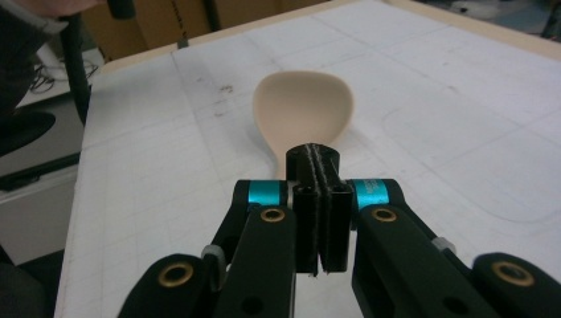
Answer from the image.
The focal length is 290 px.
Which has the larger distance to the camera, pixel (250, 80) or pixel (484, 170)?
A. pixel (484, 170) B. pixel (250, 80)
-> B.
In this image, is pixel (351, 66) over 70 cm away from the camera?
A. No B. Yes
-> A.
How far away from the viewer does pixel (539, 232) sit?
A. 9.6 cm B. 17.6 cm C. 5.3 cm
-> B.
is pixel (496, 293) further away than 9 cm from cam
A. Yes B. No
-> B.
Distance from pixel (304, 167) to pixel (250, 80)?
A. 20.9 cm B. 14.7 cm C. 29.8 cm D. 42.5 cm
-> C.
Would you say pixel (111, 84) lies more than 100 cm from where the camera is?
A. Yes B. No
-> B.
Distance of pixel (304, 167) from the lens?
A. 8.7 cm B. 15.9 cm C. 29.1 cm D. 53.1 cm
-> A.
